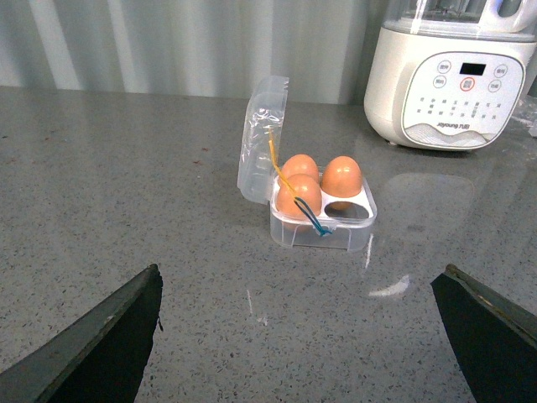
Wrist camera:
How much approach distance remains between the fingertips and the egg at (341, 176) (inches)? ~8.6 in
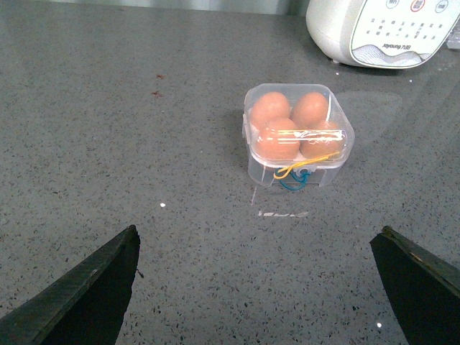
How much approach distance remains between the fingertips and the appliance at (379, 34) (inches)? ~15.2 in
